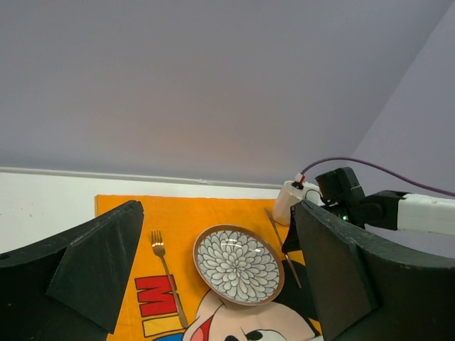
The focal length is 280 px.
[request] Grasp planning: width of the patterned plate?
A: 36cm
B: 65cm
C: 20cm
[reply] C
[request] Estimate the distance from the camera to the patterned plate.
A: 94cm
B: 62cm
C: 145cm
D: 222cm
[reply] B
